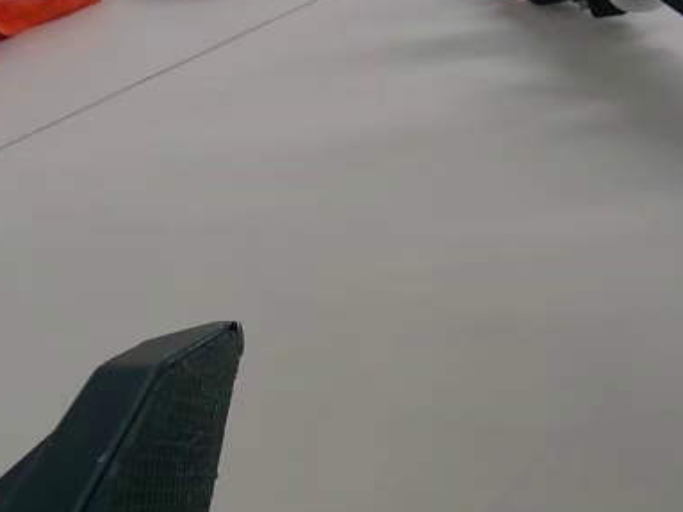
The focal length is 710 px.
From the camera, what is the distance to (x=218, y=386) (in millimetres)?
95

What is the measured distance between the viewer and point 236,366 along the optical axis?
0.103m

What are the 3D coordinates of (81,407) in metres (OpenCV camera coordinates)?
(-0.026, 0.015, 0.073)

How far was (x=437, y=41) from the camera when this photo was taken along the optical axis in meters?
0.471

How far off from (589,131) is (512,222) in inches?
3.69

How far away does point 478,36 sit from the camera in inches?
18.58

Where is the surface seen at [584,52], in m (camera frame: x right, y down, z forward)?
(0.147, -0.124, 0.422)

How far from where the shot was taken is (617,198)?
27.9 cm

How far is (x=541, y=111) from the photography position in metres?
0.358

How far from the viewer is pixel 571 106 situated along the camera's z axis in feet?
1.181

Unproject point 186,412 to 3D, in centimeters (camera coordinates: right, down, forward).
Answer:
(-1.8, 1.8, 8.2)

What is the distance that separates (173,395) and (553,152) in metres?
0.276

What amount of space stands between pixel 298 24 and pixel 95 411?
1.689 feet

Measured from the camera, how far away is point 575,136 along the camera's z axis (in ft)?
1.086

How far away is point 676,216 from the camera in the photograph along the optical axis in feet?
0.859
